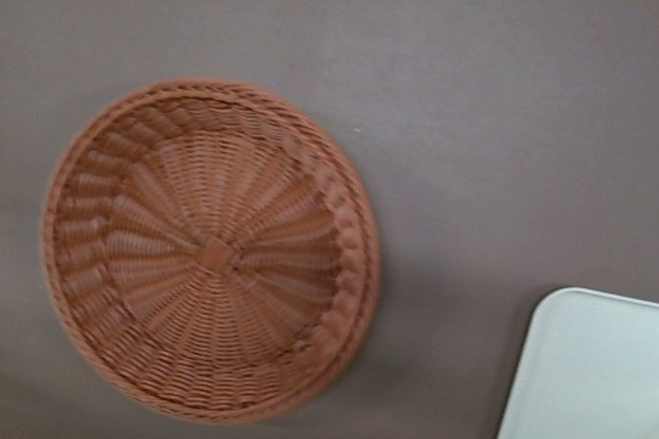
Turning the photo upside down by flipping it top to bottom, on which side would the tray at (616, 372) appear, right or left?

Right.

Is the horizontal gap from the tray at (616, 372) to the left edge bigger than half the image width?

Yes.

